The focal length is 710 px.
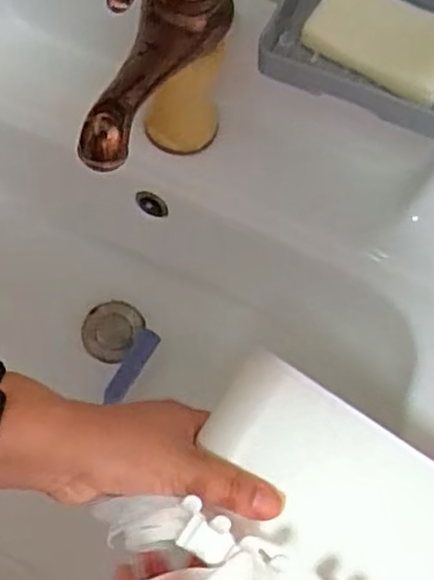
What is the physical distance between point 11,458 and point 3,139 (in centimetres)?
36.0

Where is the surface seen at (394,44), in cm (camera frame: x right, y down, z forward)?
(9.9, -13.8, 41.1)

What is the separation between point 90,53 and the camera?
1.950 feet

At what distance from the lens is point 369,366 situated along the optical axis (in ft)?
1.856

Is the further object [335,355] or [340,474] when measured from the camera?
[335,355]

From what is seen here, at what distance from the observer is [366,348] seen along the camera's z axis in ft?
1.874

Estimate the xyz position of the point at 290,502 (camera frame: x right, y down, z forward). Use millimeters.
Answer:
(40, 117, 392)

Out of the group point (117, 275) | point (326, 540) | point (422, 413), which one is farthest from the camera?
point (117, 275)

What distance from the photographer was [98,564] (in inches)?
16.44

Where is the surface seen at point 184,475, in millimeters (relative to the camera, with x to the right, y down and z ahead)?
(-17, 97, 369)

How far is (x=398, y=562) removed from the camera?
0.391 meters

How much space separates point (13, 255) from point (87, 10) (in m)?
0.238

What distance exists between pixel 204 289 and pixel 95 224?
119 mm

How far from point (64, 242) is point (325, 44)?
0.334 metres

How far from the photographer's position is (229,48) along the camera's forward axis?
22.39 inches

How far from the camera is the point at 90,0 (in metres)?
0.573

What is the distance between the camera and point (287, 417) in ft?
1.299

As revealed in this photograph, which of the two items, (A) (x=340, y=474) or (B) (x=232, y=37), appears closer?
(A) (x=340, y=474)

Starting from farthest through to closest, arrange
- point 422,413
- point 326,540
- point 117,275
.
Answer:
point 117,275, point 422,413, point 326,540

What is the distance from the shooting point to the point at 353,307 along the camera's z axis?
579mm

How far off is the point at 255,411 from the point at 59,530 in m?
0.138

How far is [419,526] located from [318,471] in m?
0.062
